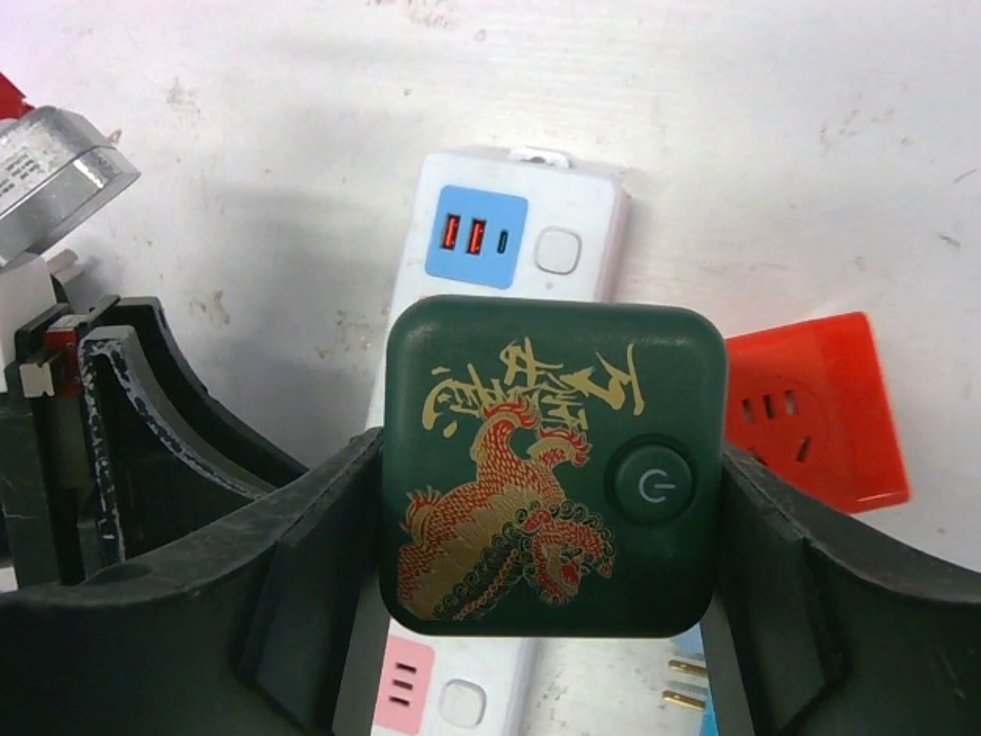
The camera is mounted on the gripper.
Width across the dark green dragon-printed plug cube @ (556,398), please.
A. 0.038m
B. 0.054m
B
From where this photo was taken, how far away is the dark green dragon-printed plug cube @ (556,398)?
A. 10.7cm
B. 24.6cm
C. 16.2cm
A
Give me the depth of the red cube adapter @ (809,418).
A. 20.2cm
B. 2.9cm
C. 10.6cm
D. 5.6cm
A
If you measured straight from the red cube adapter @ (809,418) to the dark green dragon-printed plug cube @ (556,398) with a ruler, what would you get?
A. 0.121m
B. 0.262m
A
